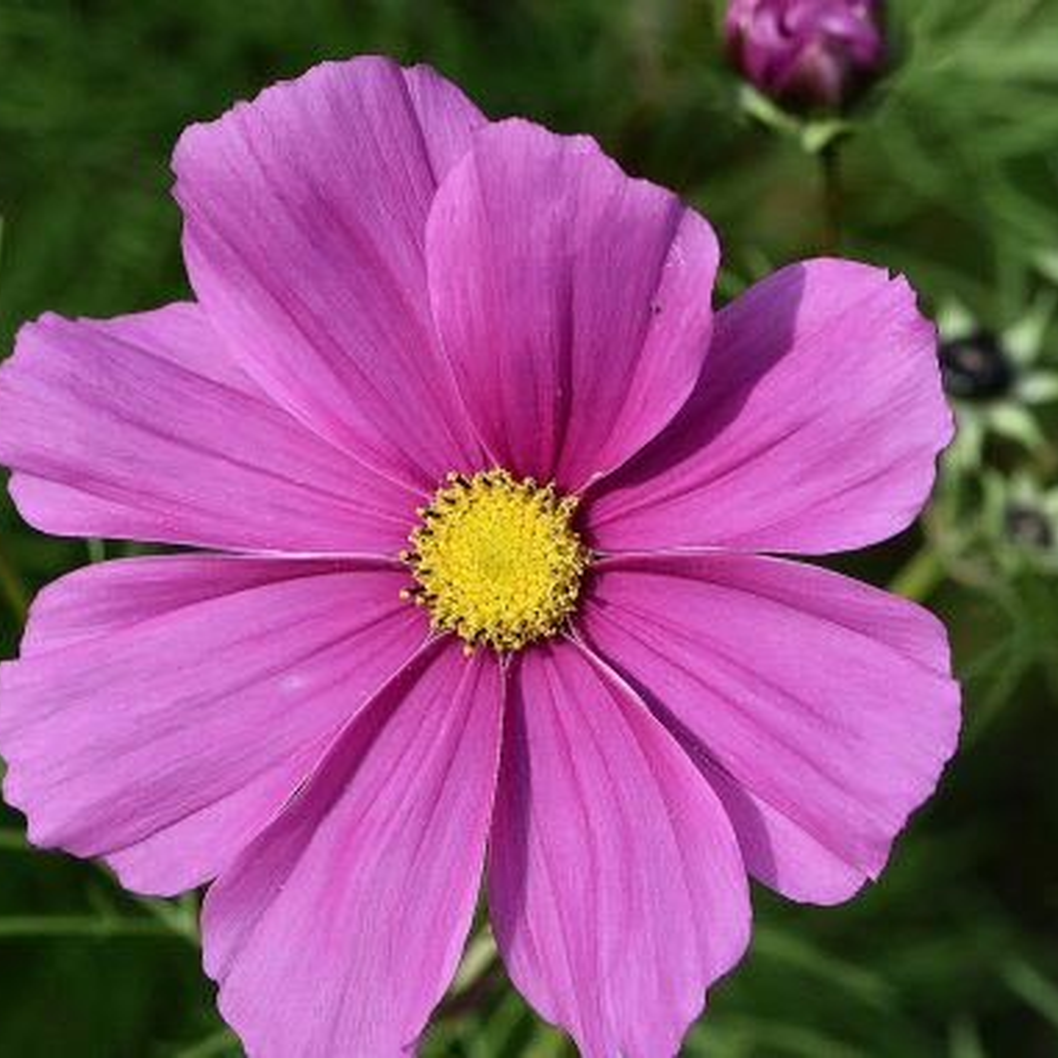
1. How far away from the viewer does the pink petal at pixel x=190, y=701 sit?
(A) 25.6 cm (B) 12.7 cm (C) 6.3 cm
A
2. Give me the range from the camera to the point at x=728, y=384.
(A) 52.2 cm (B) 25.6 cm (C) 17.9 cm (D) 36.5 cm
B
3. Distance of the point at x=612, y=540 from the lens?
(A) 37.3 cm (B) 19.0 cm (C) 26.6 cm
C
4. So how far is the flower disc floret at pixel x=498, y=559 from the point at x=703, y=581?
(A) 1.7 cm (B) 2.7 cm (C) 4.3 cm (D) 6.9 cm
A
